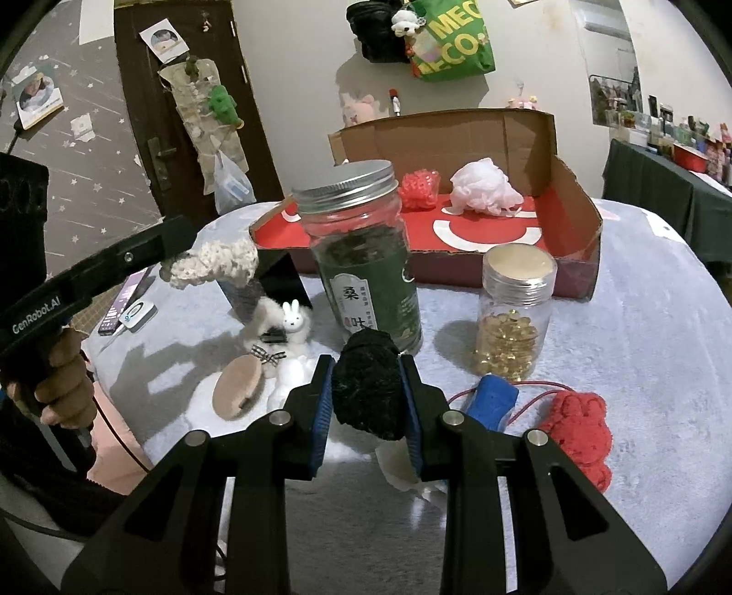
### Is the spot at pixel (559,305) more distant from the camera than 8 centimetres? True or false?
True.

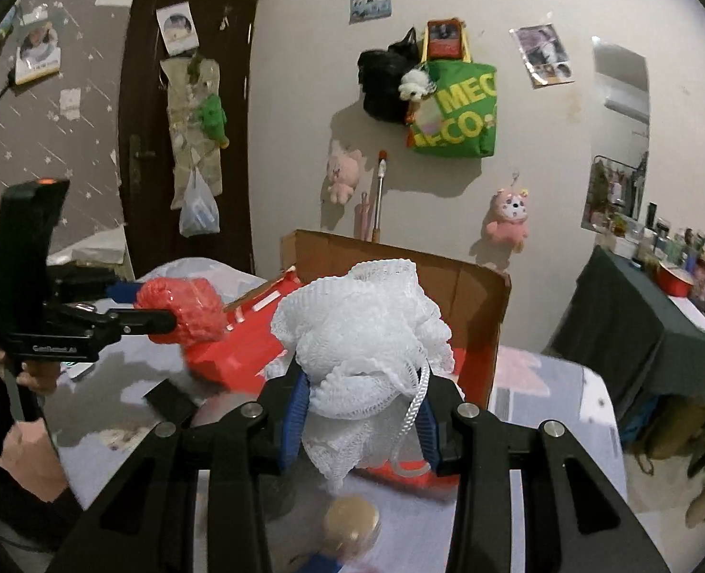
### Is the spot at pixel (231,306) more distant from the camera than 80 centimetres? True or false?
False.

